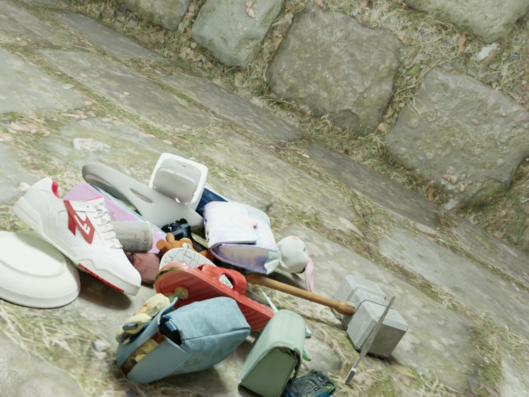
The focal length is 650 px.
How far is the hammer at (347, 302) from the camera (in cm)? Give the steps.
Edge pixels: (254, 273), (388, 357)
Physical size parallel to the image plane: about 30.5 cm
Size in pixels = sqrt((388 - 254)^2 + (357 - 273)^2) = 158 px
Distance = focal length * physical size / size in pixels = 650 * 30.5 / 158 = 125.5 cm
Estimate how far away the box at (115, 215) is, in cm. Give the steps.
Edge pixels: (67, 192), (158, 250)
Physical size parallel to the image plane: about 20.1 cm
Size in pixels = sqrt((158 - 67)^2 + (250 - 192)^2) = 108 px
Distance = focal length * physical size / size in pixels = 650 * 20.1 / 108 = 121.0 cm
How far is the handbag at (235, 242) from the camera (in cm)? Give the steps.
Edge pixels: (206, 239), (275, 239)
Physical size parallel to the image plane: about 13.1 cm
Size in pixels = 275 - 206 = 69 px
Distance = focal length * physical size / size in pixels = 650 * 13.1 / 69 = 123.4 cm
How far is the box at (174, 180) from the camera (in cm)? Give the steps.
Edge pixels: (153, 168), (203, 191)
Physical size parallel to the image plane: about 10.8 cm
Size in pixels = sqrt((203 - 153)^2 + (191 - 168)^2) = 55 px
Distance = focal length * physical size / size in pixels = 650 * 10.8 / 55 = 127.6 cm
